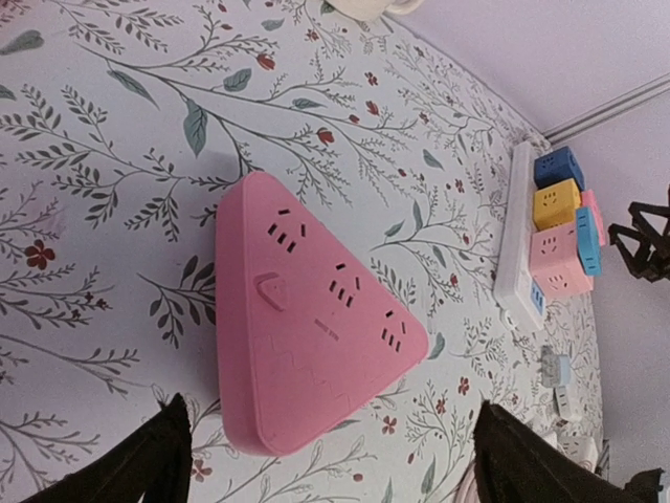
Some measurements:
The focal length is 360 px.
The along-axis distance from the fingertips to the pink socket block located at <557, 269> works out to 21.8 centimeters.
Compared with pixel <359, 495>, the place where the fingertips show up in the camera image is higher.
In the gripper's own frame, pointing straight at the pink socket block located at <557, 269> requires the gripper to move down.
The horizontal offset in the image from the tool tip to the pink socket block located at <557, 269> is 23.3 centimeters right.
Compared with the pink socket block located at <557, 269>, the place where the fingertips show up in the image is lower.
